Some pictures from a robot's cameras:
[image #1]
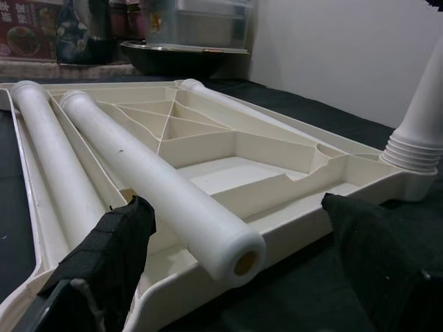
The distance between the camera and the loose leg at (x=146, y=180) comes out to 17.7 centimetres.
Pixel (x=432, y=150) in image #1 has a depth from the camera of 28.3 centimetres.
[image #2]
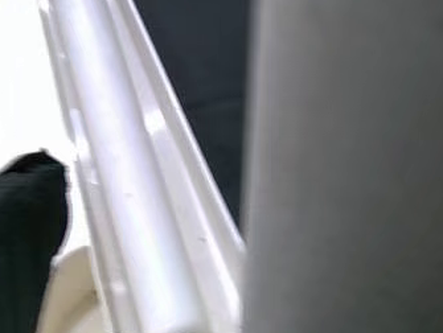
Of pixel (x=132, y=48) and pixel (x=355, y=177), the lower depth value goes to pixel (x=355, y=177).
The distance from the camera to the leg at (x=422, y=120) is 4.4 centimetres.
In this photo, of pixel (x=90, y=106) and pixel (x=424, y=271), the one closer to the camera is pixel (x=424, y=271).
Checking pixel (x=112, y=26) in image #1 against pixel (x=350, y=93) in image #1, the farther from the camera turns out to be pixel (x=112, y=26) in image #1.
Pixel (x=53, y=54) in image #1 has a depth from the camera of 99.9 centimetres.
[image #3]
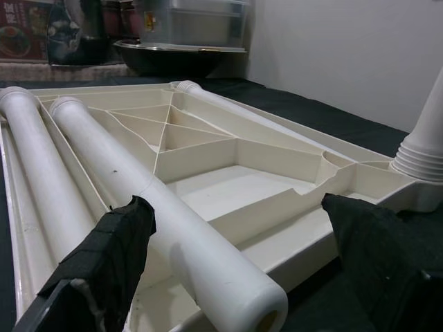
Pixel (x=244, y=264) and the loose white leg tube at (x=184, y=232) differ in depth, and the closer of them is pixel (x=244, y=264).
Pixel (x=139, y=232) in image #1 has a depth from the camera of 9.0 centimetres.
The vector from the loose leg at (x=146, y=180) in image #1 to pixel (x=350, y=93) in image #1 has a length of 65.3 centimetres.
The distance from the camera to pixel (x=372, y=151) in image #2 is 4.7 centimetres.
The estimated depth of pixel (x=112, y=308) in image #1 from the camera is 6.8 centimetres.
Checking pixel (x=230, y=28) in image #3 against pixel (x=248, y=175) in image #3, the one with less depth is pixel (x=248, y=175) in image #3.
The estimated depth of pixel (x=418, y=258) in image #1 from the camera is 6.3 centimetres.
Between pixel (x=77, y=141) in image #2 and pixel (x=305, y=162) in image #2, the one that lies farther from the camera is pixel (x=77, y=141) in image #2.
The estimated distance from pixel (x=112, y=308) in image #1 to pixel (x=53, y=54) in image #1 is 118.2 centimetres.
